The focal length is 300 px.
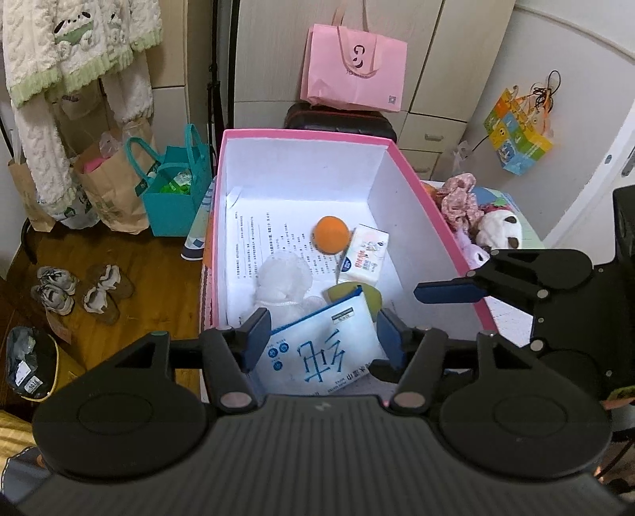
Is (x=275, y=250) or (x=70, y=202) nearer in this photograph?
(x=275, y=250)

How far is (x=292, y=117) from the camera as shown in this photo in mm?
874

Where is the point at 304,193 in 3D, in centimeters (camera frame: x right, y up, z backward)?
(-2.1, 6.8, -39.0)

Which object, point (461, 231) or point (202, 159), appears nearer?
point (461, 231)

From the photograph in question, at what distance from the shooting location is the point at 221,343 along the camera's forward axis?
92 millimetres

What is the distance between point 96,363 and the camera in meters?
0.733

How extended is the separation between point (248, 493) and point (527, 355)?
0.085 m

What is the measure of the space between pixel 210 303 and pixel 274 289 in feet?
0.278

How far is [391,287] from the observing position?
1.091 feet

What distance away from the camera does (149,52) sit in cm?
75.4

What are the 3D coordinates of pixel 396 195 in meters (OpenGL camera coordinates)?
(0.090, 0.058, -0.341)

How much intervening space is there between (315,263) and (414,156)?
3.688 feet

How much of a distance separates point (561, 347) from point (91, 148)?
119.7 centimetres

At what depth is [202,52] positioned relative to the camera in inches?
35.50

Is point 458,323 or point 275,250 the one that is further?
point 275,250

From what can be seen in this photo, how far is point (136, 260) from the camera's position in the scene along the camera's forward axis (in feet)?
3.342

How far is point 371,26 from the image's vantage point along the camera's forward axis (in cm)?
77.5
